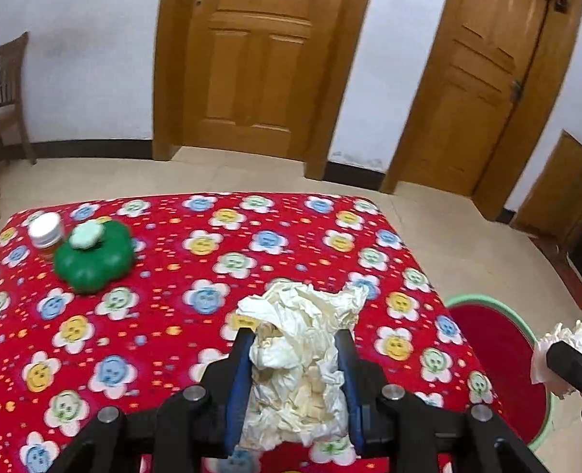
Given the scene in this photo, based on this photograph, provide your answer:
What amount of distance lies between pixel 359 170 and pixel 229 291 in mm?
1476

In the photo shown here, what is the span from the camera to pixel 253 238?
0.33 meters

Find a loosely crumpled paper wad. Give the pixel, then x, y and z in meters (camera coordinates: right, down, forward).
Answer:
[299, 371], at (0.003, 0.048, 0.098)

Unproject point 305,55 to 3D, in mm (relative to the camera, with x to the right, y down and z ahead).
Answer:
(69, -976, 1384)

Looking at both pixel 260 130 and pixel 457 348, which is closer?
pixel 457 348

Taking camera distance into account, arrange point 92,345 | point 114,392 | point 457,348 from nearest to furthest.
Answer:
point 114,392 < point 92,345 < point 457,348

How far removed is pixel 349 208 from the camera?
0.42 m

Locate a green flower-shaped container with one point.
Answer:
[95,261]

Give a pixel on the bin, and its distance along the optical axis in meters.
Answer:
[495,343], 0.363 meters

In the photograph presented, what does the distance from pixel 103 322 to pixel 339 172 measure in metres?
1.54

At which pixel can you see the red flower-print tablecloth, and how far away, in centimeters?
(157,328), 22.3 centimeters

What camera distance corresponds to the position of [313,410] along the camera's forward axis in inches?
3.58

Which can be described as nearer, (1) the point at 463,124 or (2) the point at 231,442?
(2) the point at 231,442

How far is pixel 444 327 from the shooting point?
0.27 metres

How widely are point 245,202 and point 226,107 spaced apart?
1.43 meters

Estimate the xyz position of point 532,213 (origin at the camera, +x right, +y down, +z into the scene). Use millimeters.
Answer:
(1837, -224, 1714)

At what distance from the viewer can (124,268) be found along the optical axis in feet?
0.84

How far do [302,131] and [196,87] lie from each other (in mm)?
677

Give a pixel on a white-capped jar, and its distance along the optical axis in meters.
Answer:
(45, 231), 0.231 meters

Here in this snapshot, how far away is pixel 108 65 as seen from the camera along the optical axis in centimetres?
116.7

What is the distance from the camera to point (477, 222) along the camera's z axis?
1718 millimetres

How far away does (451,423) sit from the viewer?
0.200ft
